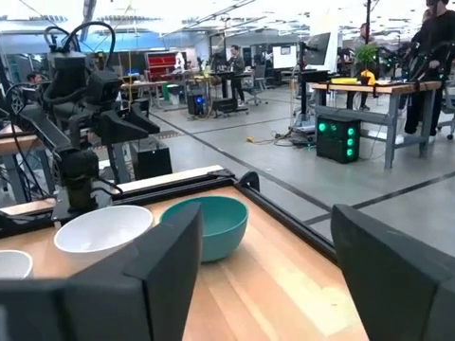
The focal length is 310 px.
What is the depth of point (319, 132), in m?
3.978
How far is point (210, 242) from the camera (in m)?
0.463
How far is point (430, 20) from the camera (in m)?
3.282
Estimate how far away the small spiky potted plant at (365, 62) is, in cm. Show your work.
Physical span ≈ 43.6 cm
Edge pixels: (365, 44), (365, 84)
Span in pixels = 84 − 44 = 40 px
Depth = focal length × physical span / span in pixels = 310 × 43.6 / 40 = 337.9 cm
